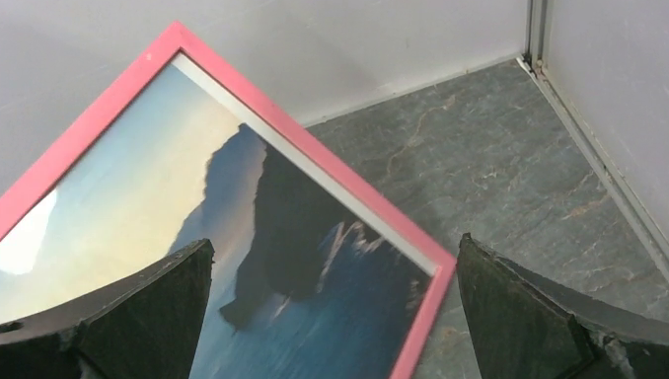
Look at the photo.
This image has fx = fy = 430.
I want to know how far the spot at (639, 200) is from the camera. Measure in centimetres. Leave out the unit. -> 54.8
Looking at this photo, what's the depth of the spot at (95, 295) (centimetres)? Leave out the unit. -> 9.4
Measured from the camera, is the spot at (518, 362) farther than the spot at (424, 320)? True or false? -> False
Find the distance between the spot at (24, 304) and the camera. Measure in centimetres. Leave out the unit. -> 31.4
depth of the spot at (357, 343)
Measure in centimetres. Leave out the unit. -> 44.1
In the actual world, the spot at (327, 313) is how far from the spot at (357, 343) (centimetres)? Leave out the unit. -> 4.9
